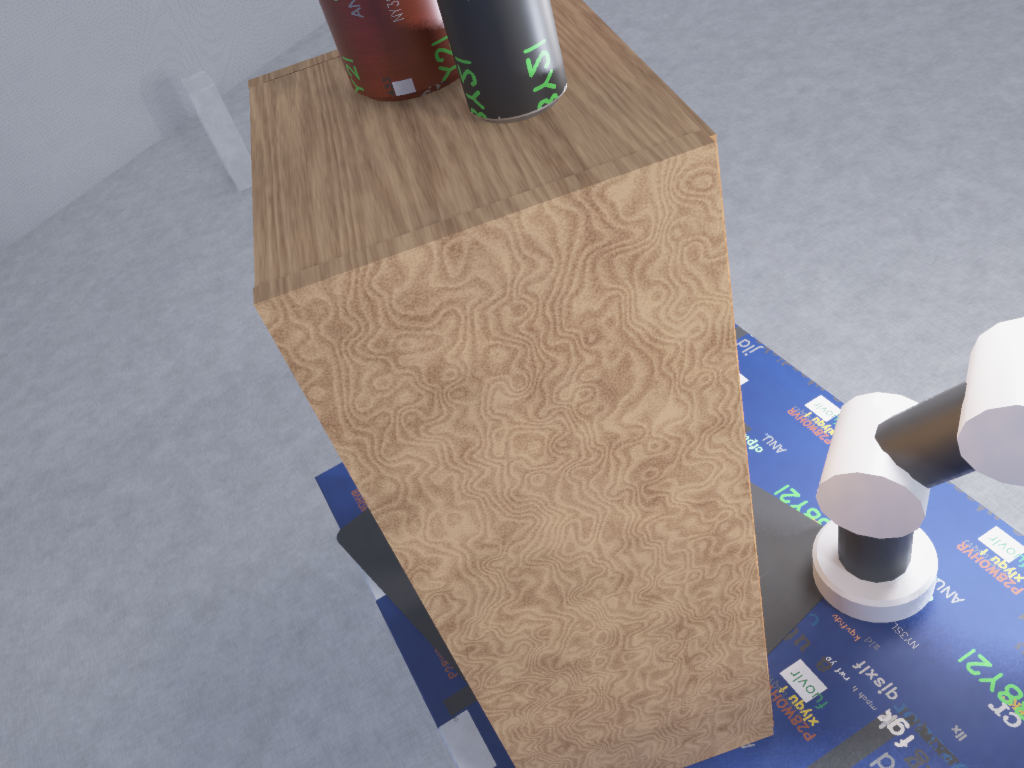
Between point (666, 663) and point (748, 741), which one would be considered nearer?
point (666, 663)

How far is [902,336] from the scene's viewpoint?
80.57 inches

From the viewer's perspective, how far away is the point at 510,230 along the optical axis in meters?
0.390

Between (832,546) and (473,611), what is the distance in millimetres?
446

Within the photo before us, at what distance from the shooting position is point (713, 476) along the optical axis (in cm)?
53.0

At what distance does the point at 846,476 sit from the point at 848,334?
1495 millimetres

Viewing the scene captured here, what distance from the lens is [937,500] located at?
0.902 meters

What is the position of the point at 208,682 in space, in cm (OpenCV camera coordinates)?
(-62.9, 61.9, 182.5)

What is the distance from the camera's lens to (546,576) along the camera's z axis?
55.3 centimetres

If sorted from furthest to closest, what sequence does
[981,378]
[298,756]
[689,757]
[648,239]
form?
1. [298,756]
2. [689,757]
3. [981,378]
4. [648,239]

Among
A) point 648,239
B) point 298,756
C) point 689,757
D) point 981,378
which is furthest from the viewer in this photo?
point 298,756

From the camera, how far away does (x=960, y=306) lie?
2070mm

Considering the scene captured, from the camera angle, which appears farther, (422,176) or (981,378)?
(981,378)

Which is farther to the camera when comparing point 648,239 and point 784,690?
point 784,690

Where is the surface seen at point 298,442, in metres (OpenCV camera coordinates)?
(-0.557, 0.153, 2.298)

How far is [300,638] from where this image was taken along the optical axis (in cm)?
184.8

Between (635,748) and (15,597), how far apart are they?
1.941 metres

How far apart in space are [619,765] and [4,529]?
2.148 metres

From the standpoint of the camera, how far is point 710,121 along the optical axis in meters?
2.961

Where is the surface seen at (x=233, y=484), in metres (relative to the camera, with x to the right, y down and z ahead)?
(-0.710, 0.256, 2.243)

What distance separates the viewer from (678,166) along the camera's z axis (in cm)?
38.9

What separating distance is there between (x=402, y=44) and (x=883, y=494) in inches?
19.88

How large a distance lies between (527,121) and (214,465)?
2.059 m
